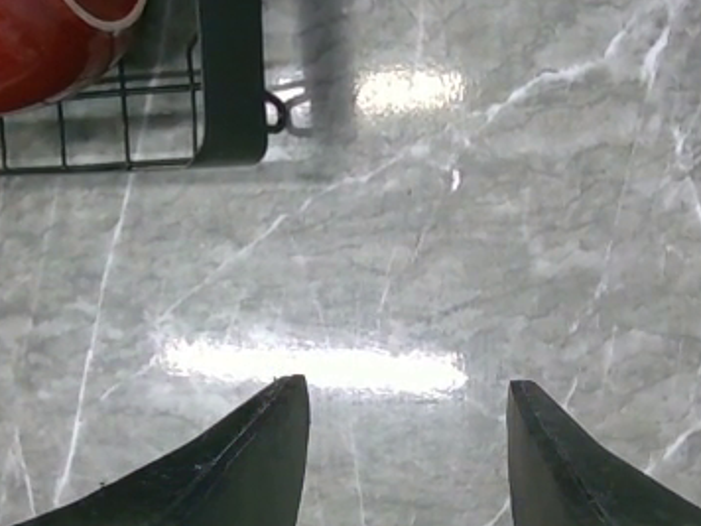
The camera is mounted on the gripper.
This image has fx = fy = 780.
Input: Does point (221, 26) or point (286, 335) sit farther from the camera?
A. point (286, 335)
B. point (221, 26)
Output: A
Input: Camera distance of point (243, 166)?
A. 8 centimetres
B. 34 centimetres
C. 17 centimetres
Output: B
Input: How far off is point (621, 156) from whoever took this picture?
A. 14 centimetres
B. 30 centimetres
Output: B
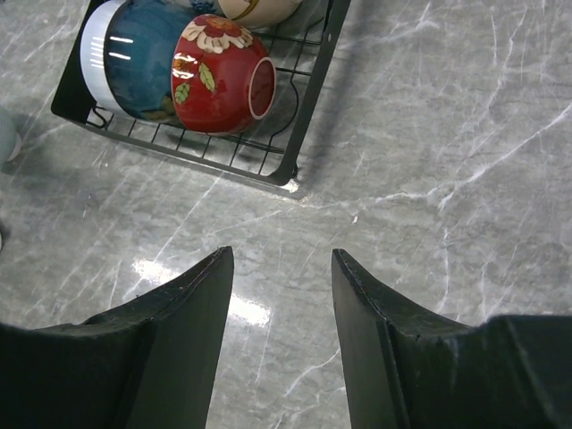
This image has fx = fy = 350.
Input: Does point (355, 231) or point (49, 105) sit farther from the camera?
A. point (355, 231)
B. point (49, 105)
Output: B
Input: Camera distance of point (462, 59)?
A. 18 centimetres
B. 37 centimetres
Output: B
Input: How far off is point (280, 281) from whoever took this picture?
A. 39 centimetres
B. 63 centimetres
Output: A
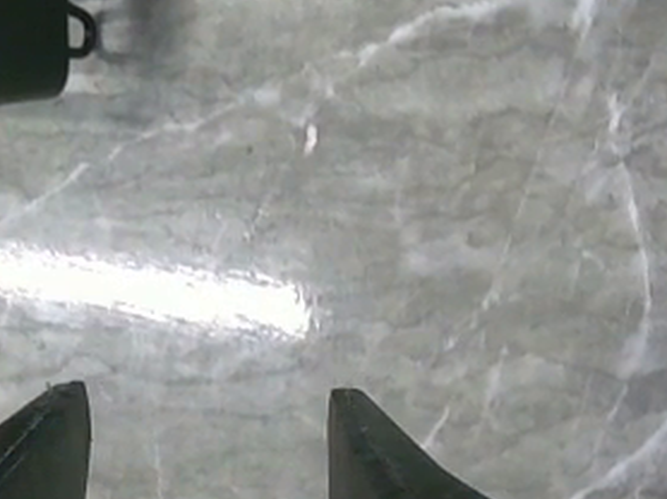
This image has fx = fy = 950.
Input: Camera distance of point (97, 32)?
A. 11 centimetres
B. 32 centimetres
C. 18 centimetres
D. 55 centimetres
Output: B
Input: How far off is point (111, 190) from whoever took this picture?
A. 16 centimetres
B. 33 centimetres
Output: B
